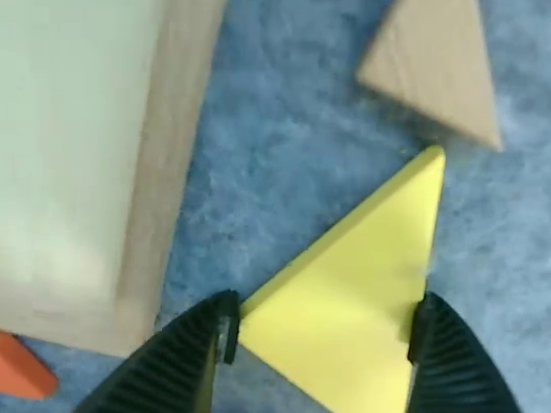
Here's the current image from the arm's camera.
Let me know the depth of the yellow triangle at pixel x=357, y=277. In mm, please. Leave out the unit.
108
Along the optical axis, what's the offset from the point at x=476, y=21 to the point at x=125, y=283? In mm, please. Leave out the unit.
25
Can you tell me which is farther away, the point at x=67, y=298 or the wood triangle at pixel x=434, y=65?
point at x=67, y=298
